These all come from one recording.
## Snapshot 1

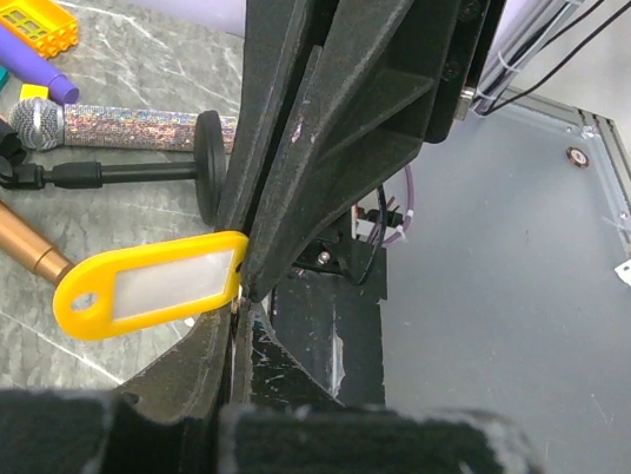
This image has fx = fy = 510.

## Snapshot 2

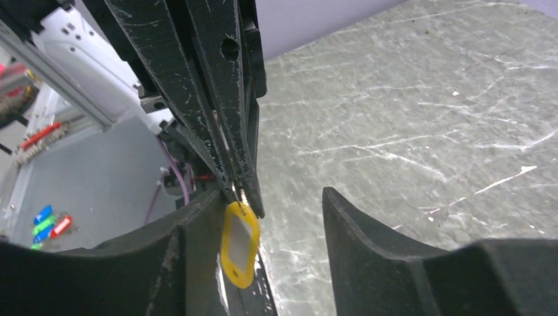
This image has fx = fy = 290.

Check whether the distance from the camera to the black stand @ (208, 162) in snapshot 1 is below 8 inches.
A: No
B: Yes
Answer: A: No
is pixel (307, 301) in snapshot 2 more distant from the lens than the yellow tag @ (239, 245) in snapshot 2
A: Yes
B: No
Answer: A: Yes
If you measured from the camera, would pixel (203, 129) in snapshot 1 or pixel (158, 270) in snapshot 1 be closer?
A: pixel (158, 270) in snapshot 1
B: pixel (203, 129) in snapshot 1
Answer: A: pixel (158, 270) in snapshot 1
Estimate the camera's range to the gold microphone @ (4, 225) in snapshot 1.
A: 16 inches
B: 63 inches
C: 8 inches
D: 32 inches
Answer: A: 16 inches
